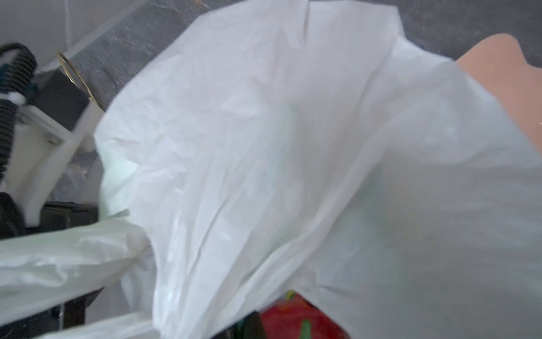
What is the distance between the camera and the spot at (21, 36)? 31.2 centimetres
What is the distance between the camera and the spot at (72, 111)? 13.5 centimetres
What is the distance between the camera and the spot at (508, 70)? 25.5 centimetres
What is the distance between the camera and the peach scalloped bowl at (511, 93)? 26.0 centimetres
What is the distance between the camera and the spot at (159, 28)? 32.3 centimetres
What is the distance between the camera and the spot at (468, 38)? 33.7 centimetres
